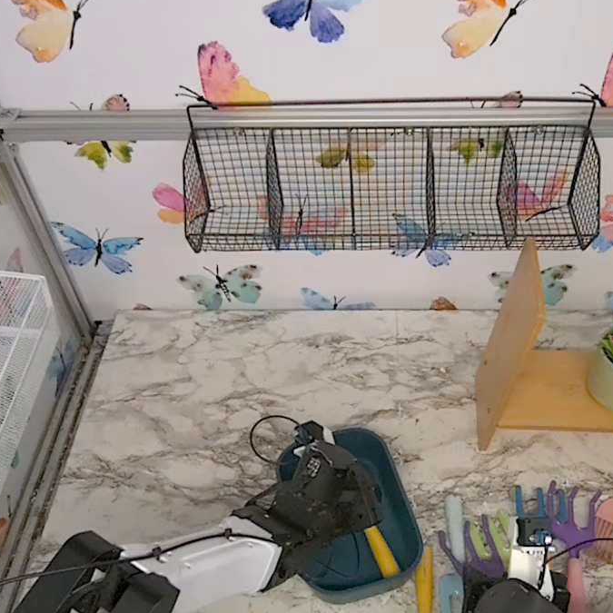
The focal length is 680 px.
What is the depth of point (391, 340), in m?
1.213
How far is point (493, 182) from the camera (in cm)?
100.5
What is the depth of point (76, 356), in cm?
125.2
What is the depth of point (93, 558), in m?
0.493
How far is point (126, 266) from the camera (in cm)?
118.2
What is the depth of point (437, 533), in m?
0.969
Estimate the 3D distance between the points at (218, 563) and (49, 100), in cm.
73.2
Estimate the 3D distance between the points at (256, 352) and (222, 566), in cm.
65.7
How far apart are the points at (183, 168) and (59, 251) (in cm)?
36.5
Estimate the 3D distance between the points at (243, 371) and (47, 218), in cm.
39.2
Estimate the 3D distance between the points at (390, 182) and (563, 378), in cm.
39.4
